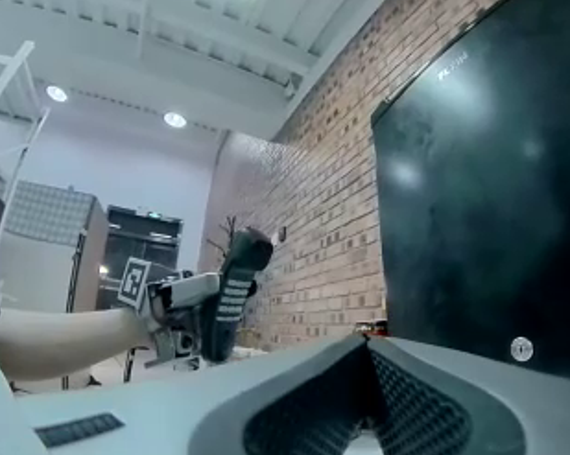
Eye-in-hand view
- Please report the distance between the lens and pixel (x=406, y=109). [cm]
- 36.7 centimeters
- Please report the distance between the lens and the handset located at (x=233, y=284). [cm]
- 36.3 centimeters
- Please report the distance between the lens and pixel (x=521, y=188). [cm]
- 18.8 centimeters
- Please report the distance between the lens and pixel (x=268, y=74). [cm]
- 229.6 centimeters
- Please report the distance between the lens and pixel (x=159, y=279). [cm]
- 40.6 centimeters
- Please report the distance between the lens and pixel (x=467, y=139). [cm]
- 25.3 centimeters
